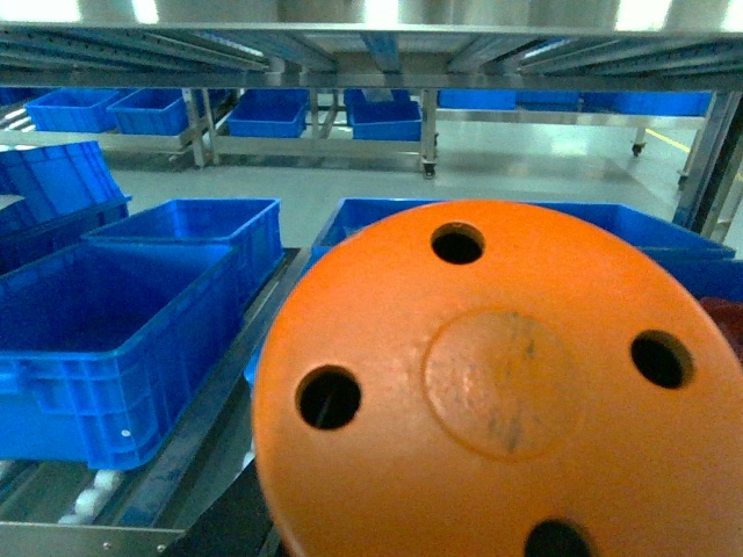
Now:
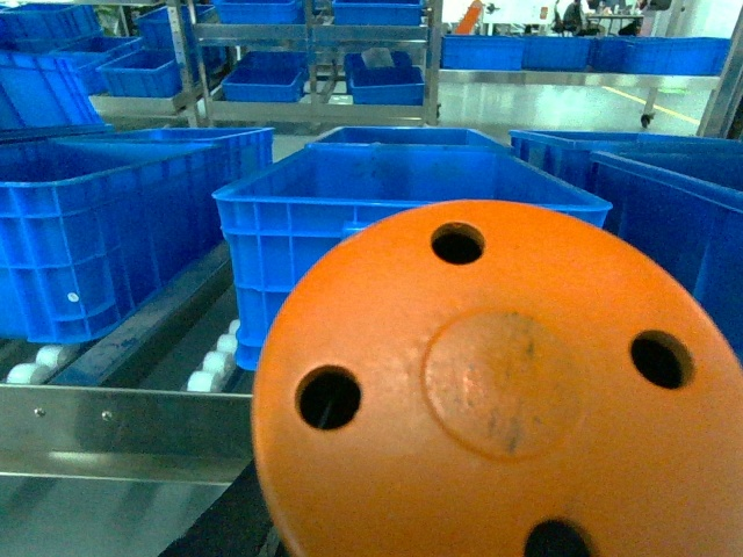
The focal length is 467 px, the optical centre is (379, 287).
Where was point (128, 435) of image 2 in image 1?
out of view
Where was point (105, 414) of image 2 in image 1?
[160, 547]
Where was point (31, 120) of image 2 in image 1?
[62, 206]
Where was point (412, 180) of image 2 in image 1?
hidden
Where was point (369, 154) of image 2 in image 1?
hidden
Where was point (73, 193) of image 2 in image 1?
[128, 356]
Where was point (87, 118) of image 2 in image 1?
[109, 193]
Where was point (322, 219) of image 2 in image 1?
hidden
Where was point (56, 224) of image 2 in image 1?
[115, 382]
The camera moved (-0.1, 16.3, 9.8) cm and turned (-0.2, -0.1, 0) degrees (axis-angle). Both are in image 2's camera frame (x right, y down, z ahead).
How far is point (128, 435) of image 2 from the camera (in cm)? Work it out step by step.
Same point in image 1: out of view, so can't triangulate
Depth by eye ≈ 38.8 cm
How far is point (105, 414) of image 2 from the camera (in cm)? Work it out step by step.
Same point in image 1: (160, 547)
Lens distortion: small
Without the rotation = (160, 547) rotated by (0.2, 0.1, 0) degrees = (161, 545)
Shift in y = 545 − 414 = 131 px
Pixels from centre = 545 − 287 = 258 px
Depth = (focal length × move down − pixels from centre × move ahead) ÷ shift = (467 × 16.3 − 258 × 9.8) ÷ 131 = (7612.1 − 2528.4) ÷ 131 = 5083.7 ÷ 131 = 38.8 cm
